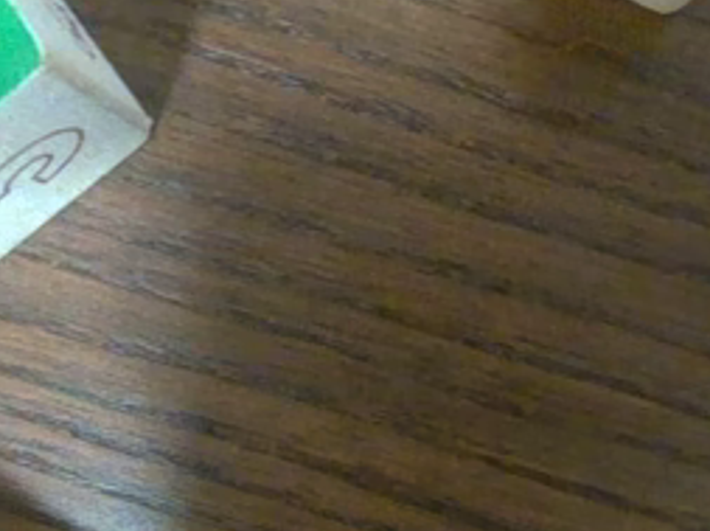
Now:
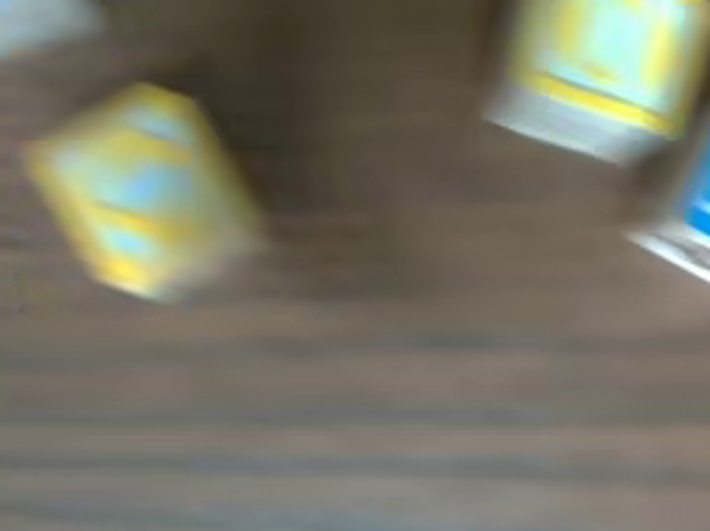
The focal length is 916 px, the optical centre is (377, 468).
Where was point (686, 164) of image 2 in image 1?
out of view
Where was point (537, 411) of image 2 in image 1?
out of view
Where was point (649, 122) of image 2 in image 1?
out of view
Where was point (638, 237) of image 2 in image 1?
out of view
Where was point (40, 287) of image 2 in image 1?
out of view
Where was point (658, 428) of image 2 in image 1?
out of view
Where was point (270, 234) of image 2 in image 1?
out of view
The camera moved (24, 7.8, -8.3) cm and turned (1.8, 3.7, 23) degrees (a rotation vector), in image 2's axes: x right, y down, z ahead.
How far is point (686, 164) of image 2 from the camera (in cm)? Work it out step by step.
Match in image 1: out of view, so can't triangulate
Estimated depth ≈ 19.9 cm
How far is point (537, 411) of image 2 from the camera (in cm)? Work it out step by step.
Match in image 1: out of view, so can't triangulate
Estimated depth ≈ 22.1 cm
